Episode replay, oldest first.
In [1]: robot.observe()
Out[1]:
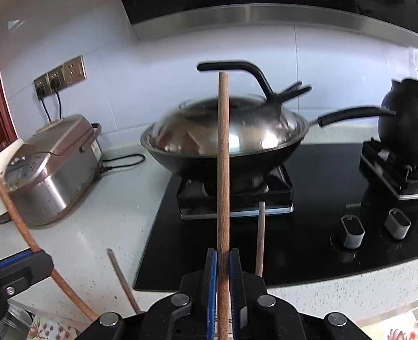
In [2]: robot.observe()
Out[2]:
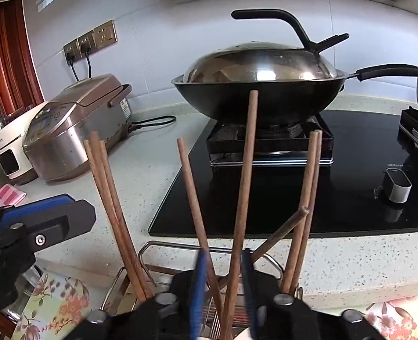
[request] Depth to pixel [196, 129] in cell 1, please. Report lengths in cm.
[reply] 34.0 cm
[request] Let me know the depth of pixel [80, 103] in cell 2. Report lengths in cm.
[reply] 45.5 cm
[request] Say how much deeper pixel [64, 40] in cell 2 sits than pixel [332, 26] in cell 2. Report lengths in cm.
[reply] 16.5 cm
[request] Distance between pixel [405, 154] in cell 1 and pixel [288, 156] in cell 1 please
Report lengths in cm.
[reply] 30.7 cm
